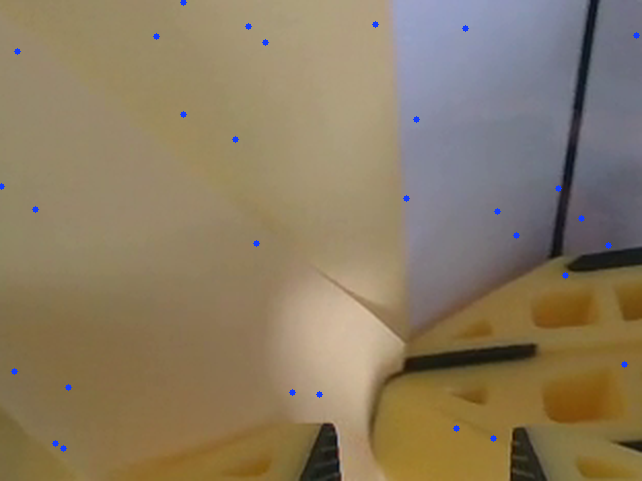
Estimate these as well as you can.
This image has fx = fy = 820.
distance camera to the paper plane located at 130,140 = 8.8 cm
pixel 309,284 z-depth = 11.0 cm
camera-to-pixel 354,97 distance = 10.8 cm
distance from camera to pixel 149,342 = 9.6 cm
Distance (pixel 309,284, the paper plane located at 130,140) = 3.3 cm
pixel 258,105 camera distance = 9.9 cm
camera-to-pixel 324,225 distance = 11.1 cm
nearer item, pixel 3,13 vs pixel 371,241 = Pixel 3,13
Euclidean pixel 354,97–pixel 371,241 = 2.1 cm
